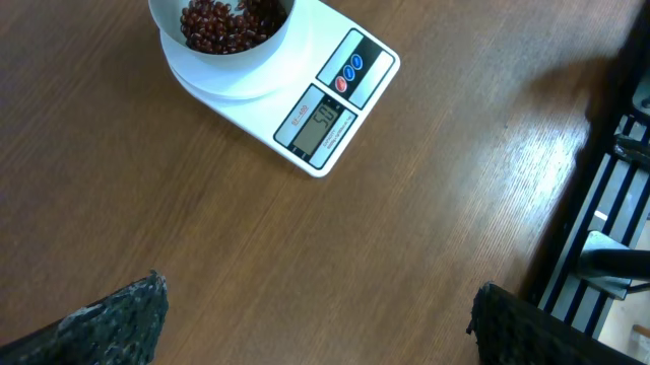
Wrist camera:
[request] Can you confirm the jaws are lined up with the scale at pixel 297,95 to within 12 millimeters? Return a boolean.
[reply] False
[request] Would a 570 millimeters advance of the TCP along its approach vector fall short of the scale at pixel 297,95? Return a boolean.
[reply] False
